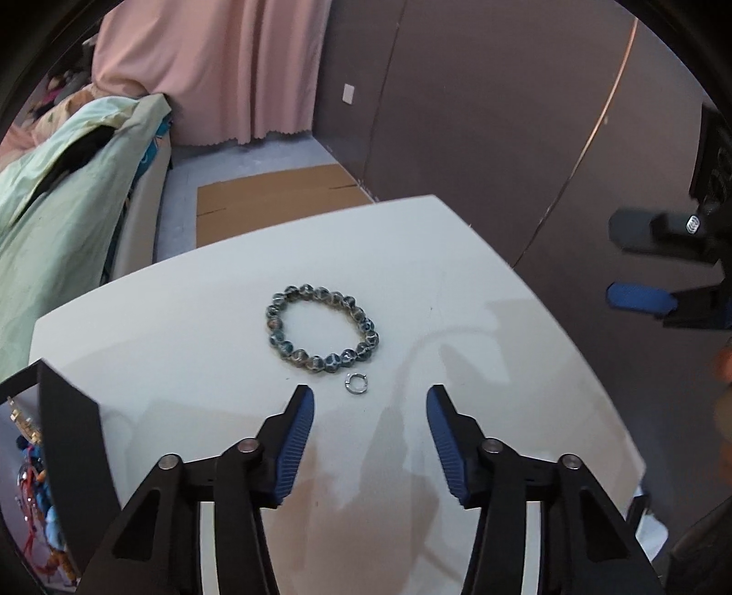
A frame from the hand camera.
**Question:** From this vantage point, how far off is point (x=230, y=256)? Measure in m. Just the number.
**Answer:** 0.191

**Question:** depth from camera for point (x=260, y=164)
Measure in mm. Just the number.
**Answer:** 1123

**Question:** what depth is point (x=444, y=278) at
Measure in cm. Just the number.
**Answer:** 21.2

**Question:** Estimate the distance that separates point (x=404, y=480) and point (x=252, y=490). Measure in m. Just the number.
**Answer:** 0.089

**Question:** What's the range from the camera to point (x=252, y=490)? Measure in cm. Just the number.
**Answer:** 6.2

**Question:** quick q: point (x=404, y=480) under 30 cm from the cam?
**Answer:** yes

